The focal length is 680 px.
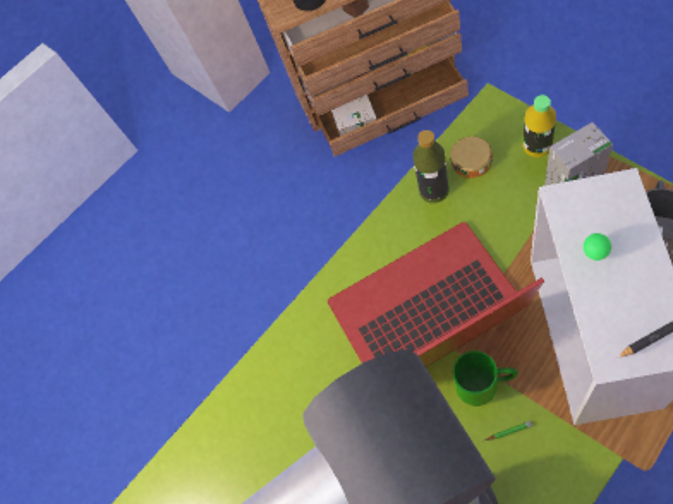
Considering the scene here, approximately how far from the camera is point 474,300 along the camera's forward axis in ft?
4.107

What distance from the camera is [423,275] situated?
1.297 metres

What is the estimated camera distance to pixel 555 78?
241.3 cm

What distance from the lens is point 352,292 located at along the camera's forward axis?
1.313 metres

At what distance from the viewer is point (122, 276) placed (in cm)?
242.1

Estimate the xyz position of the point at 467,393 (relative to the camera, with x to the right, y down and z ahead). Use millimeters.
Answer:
(218, 234, 1110)

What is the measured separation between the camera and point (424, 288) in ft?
4.213

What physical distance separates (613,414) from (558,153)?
45.5 cm

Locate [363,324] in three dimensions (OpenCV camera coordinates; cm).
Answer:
(5.1, 13.7, 127.9)

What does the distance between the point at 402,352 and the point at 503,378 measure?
2.361 ft

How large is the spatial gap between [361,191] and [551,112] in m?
1.150

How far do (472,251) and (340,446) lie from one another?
0.875 meters

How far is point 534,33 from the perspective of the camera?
8.262 ft

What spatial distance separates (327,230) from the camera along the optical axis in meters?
2.335

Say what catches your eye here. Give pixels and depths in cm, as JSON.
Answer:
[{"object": "laptop", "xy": [430, 299], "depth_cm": 127.2}, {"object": "mug", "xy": [479, 378], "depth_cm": 119.7}, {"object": "bottle", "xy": [539, 127], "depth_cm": 128.0}]
